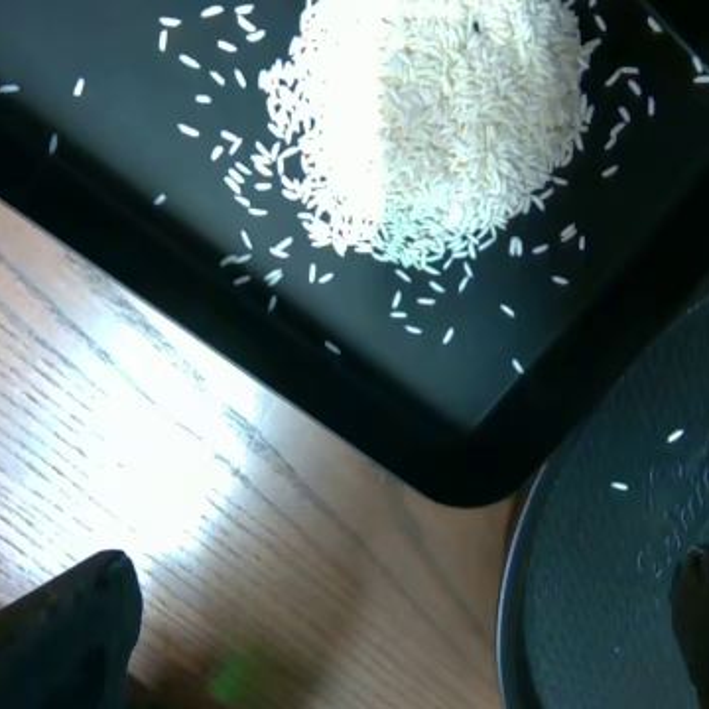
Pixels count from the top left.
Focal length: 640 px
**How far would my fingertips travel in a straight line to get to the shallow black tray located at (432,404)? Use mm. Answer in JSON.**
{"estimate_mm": 155}

